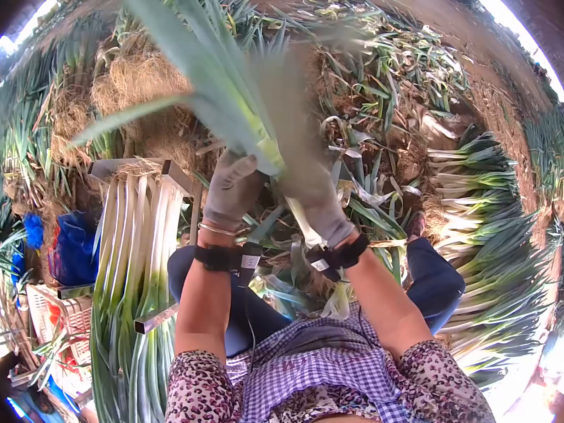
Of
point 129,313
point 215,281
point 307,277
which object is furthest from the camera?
point 307,277

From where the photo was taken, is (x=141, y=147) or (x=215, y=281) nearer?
(x=215, y=281)

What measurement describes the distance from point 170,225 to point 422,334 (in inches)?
23.52

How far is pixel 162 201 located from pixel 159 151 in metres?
0.316

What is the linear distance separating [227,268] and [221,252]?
26mm

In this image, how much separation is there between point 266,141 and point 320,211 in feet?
0.413

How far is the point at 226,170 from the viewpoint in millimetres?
270

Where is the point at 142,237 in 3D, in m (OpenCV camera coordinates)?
(-0.358, 0.066, 0.477)

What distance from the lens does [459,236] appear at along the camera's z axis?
2.622 ft

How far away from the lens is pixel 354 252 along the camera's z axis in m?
0.314

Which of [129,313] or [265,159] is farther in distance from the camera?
[129,313]

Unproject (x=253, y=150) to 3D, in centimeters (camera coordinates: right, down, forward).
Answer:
(-3.8, -8.2, 28.6)

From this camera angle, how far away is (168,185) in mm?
493

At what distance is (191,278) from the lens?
286 mm

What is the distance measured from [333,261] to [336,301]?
0.267 meters

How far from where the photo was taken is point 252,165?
269 mm

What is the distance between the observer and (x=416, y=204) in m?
0.867

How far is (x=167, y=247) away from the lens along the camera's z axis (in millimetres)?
505

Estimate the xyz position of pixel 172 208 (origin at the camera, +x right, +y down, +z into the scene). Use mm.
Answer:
(-291, -7, 527)

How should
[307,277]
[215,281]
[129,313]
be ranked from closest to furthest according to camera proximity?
1. [215,281]
2. [129,313]
3. [307,277]

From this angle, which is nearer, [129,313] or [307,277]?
[129,313]

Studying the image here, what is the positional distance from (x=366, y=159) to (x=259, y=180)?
27.02 inches

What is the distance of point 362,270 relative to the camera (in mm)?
303
